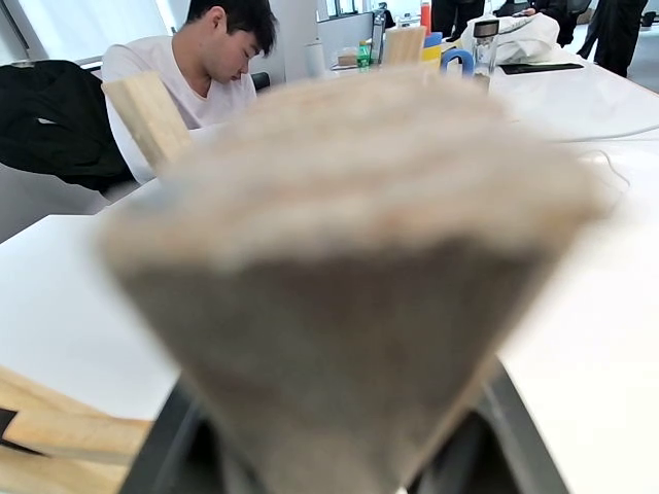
Estimate how far from the lens point (216, 104) is. Measure in centimeters. Digits only. -> 102.9
What is the true 3D distance from point (610, 406) to point (216, 104) (centimeters)? Digits only. -> 117.3
What depth would a depth sensor at the camera report for point (559, 396) (centimeters)? Digits only. -> 23.3
Distance of point (387, 318) from the lens (centimeters)? Digits only. -> 4.5
Estimate the camera's range to point (204, 77). Measure in centimeters. Digits only. -> 96.8
Depth reading at point (253, 273) (centimeters)? Digits only. -> 4.1
Looking at this photo, what's the depth of point (443, 178) (centimeters)? Digits only. -> 4.7
